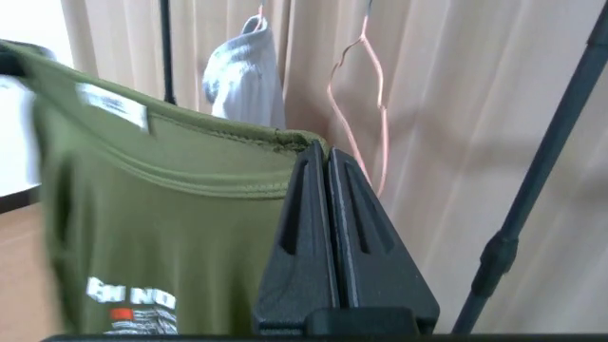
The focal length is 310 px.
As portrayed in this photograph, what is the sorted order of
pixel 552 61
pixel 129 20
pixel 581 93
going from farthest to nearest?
pixel 129 20 → pixel 552 61 → pixel 581 93

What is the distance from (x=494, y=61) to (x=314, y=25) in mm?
374

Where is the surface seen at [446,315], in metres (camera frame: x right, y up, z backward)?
(0.364, -0.357, -0.765)

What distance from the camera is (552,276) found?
1.953 feet

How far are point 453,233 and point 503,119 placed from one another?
265mm

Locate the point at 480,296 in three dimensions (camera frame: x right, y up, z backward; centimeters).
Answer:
(30.8, -21.3, -52.5)

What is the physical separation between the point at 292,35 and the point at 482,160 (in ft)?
1.649

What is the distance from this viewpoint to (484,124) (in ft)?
1.884

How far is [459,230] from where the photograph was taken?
2.191 ft

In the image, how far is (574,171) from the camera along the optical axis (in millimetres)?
523

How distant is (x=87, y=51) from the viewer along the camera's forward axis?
1.289m

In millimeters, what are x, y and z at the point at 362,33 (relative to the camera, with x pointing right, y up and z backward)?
(126, 293, -637)

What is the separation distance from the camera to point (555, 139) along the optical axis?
380 mm

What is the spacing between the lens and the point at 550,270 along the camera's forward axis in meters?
0.593

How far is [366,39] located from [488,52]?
9.11 inches

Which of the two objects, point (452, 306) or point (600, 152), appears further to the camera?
point (452, 306)

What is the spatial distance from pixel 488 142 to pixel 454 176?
0.307ft

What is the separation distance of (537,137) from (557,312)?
364mm

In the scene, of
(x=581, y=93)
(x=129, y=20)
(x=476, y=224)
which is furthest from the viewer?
(x=129, y=20)

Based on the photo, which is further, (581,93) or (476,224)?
(476,224)

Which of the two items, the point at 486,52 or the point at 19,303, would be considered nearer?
the point at 486,52

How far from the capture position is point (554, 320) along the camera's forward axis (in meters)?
0.618

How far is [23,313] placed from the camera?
1.067 meters
